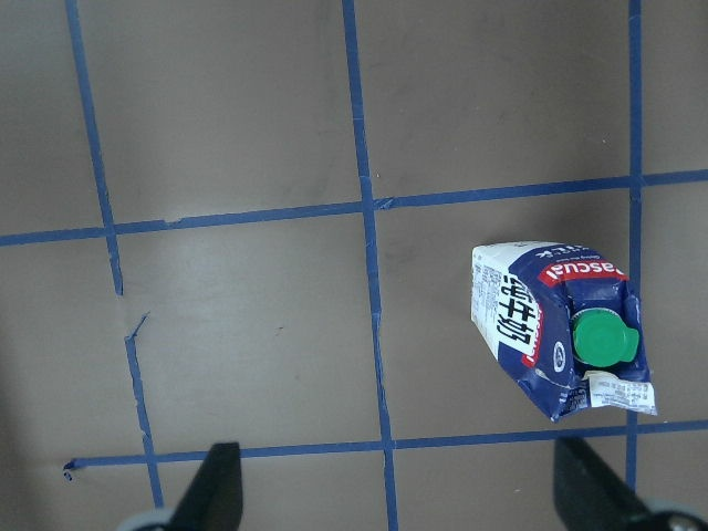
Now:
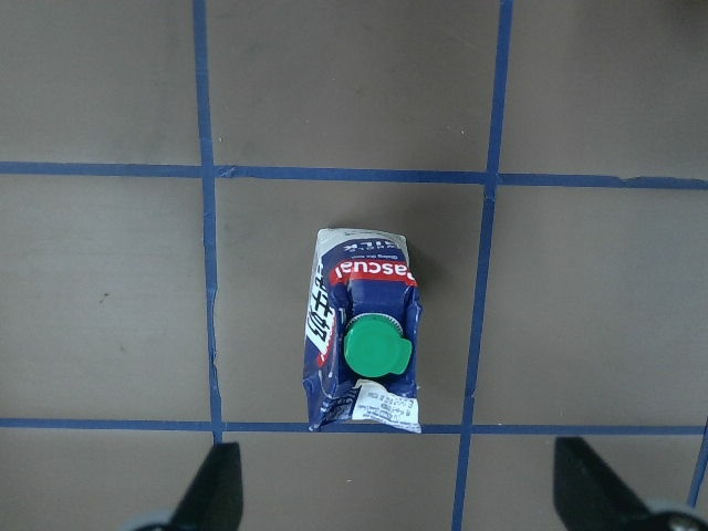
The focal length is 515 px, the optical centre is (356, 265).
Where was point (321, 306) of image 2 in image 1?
[517, 312]
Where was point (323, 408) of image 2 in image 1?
[562, 399]
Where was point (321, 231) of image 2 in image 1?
[476, 249]
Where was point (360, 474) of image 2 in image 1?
[528, 482]
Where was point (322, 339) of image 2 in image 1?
[525, 341]
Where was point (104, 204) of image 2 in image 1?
[277, 245]
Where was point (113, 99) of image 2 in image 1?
[281, 151]
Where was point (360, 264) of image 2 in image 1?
[569, 266]
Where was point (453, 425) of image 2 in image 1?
[617, 426]
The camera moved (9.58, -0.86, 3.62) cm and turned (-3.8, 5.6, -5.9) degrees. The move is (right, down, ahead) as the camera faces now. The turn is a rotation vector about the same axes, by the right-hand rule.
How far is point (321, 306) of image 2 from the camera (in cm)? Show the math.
Same point in image 1: (517, 312)
Lens distortion: small
Corrected for the turn = (517, 312) rotated by (3.8, -5.6, 5.9) degrees = (459, 290)
Parallax in x = 459 − 321 = 138 px
Pixels from centre = 459 − 356 = 103 px
Depth = (focal length × move right − pixels from centre × move ahead) / parallax = (515 × 9.58 − 103 × 3.62) / 138 = (4933.7 − 372.86) / 138 = 4560.84 / 138 = 33.0 cm
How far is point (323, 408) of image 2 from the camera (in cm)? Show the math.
Same point in image 1: (562, 399)
Lens distortion: small
Corrected for the turn = (562, 399) rotated by (3.8, -5.6, 5.9) degrees = (491, 376)
Parallax in x = 491 − 323 = 168 px
Pixels from centre = 491 − 356 = 135 px
Depth = (focal length × move right − pixels from centre × move ahead) / parallax = (515 × 9.58 − 135 × 3.62) / 168 = (4933.7 − 488.7) / 168 = 4445 / 168 = 26.5 cm
